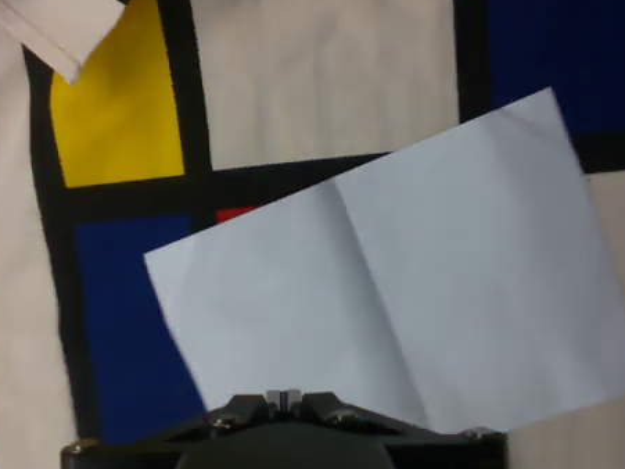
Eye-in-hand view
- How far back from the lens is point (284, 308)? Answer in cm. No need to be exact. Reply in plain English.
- From the lens, point (284, 308) is about 39cm away.
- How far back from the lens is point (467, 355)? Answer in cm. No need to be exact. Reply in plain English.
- From the lens, point (467, 355) is about 38cm away.
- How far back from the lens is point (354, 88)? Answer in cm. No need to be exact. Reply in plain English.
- From the lens, point (354, 88) is about 37cm away.
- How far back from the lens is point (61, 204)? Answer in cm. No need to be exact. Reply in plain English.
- From the lens, point (61, 204) is about 41cm away.
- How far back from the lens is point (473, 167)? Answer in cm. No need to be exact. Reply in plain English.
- From the lens, point (473, 167) is about 37cm away.
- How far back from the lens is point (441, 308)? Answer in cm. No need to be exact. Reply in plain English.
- From the lens, point (441, 308) is about 38cm away.
